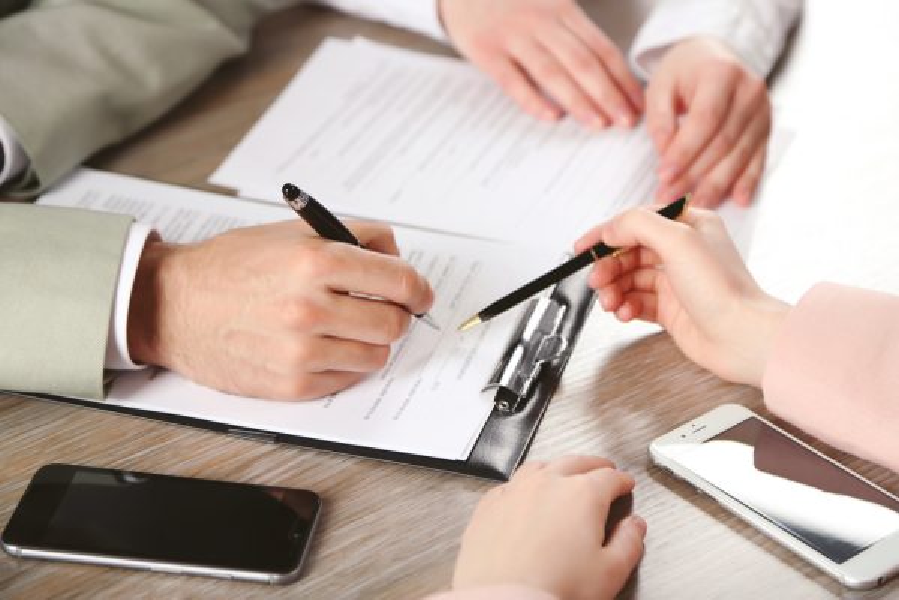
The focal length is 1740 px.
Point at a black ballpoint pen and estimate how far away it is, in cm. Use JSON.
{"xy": [561, 273], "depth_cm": 80.4}
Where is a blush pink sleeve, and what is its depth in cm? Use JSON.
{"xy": [841, 371], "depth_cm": 73.5}
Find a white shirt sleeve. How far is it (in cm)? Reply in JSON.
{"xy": [125, 299], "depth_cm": 78.8}
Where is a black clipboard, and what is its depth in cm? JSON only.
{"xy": [510, 392], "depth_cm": 76.5}
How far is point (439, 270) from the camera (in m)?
0.845
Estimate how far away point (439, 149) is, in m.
0.939
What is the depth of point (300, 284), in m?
0.764
